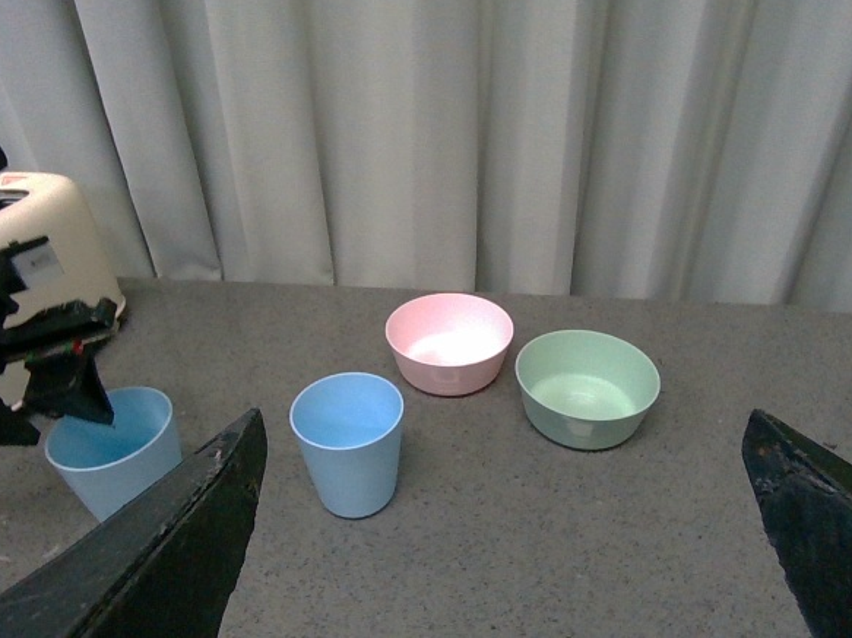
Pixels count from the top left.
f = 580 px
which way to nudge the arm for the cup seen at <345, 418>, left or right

left

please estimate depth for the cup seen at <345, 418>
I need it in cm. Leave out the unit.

43.2

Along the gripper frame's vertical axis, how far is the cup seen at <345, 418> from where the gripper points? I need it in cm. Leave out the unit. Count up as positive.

-22.6

